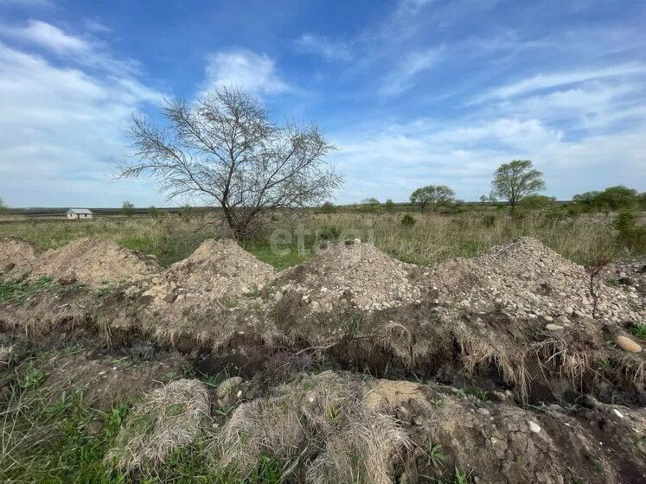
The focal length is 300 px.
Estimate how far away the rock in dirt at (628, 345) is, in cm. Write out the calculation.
Endpoints: (615, 336), (639, 352)
Physical size: about 32.2 cm
Size in the image = sqrt((639 - 615)^2 + (352 - 336)^2) = 29 px
Distance = focal length * physical size / size in the image = 300 * 32.2 / 29 = 333.1 cm
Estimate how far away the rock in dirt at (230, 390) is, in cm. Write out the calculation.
Endpoints: (235, 376), (220, 408)
Physical size: about 36.0 cm
Size in the image = sqrt((235 - 220)^2 + (408 - 376)^2) = 35 px
Distance = focal length * physical size / size in the image = 300 * 36.0 / 35 = 308.6 cm
